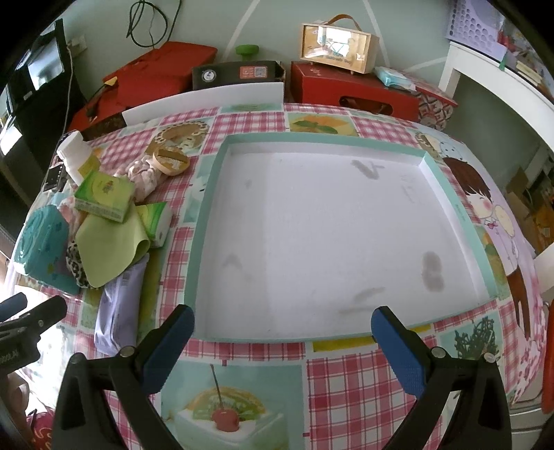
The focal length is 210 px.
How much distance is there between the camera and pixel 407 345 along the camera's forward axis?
0.066m

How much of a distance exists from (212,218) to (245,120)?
0.213 m

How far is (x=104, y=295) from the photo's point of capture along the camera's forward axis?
0.486 ft

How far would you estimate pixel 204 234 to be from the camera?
0.569 ft

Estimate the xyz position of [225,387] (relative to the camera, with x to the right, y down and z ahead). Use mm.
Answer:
(-41, 106, 128)

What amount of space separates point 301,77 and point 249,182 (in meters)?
0.364

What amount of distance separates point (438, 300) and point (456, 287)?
0.112 ft

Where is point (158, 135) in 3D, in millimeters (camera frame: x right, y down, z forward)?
(-220, -196, 302)

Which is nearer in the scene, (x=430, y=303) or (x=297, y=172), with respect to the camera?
(x=430, y=303)

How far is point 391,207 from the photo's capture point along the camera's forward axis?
21.5cm

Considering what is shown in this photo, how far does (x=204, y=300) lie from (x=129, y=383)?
0.117m

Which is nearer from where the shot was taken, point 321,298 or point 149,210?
point 321,298

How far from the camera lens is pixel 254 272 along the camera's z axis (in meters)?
0.175

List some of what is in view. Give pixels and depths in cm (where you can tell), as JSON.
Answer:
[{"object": "empty teal-rimmed white tray", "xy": [208, 215], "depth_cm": 18.4}, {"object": "wooden case", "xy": [338, 45]}, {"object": "black box", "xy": [239, 74], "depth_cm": 33.7}, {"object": "round tan puff", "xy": [171, 163], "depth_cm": 22.5}]

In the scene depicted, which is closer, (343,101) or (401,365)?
(401,365)

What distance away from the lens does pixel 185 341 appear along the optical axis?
3.52 inches

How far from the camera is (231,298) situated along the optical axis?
0.163 m

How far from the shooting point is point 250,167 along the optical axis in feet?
0.797
